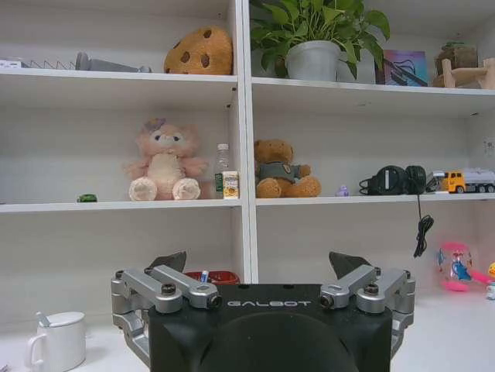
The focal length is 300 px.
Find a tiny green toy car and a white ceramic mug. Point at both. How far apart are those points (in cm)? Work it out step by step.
Tiny green toy car: pixel (87, 198), depth ≈ 77.1 cm
White ceramic mug: pixel (59, 341), depth ≈ 60.0 cm
Offset in the image plane ≈ 27.9 cm
Depth offset = 77.1 - 60.0 = 17.1 cm
Straight-line distance = sqrt(offset in the image plane^2 + depth offset^2) = sqrt(27.9^2 + 17.1^2) = 32.7 cm
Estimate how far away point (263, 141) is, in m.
1.035
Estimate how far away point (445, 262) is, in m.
1.105
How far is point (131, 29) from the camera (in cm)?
105.4
